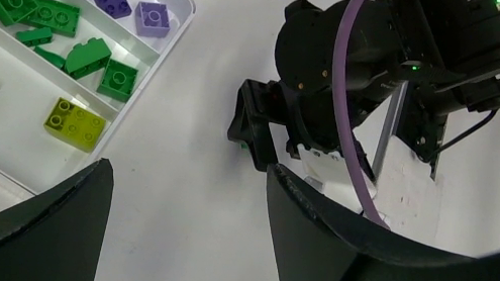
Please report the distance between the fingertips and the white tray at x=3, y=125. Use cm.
It's 27.0 cm.

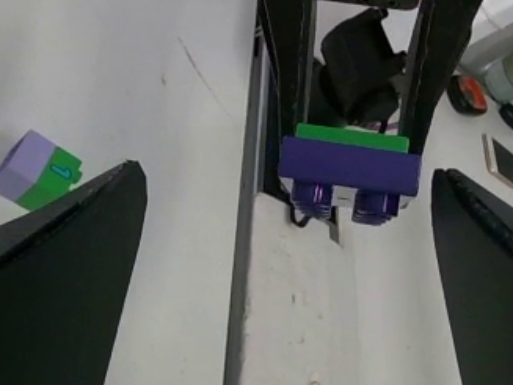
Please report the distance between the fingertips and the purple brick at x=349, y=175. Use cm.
It's 1.9 cm.

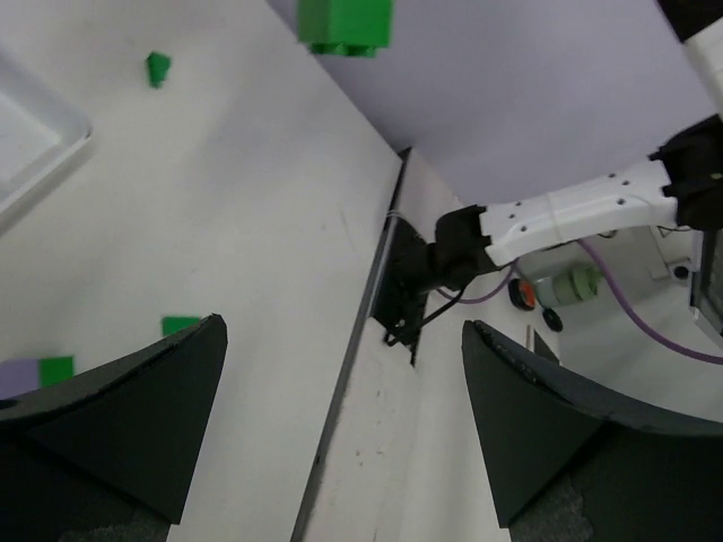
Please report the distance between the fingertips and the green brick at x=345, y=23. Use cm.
It's 12.3 cm.

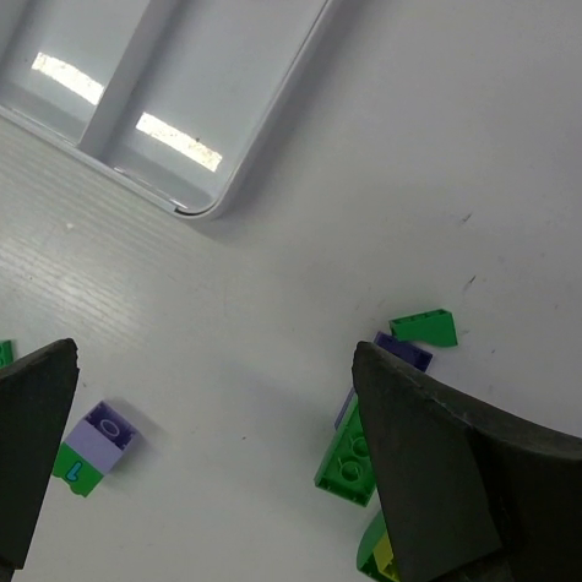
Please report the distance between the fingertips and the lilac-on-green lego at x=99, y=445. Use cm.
It's 16.3 cm.

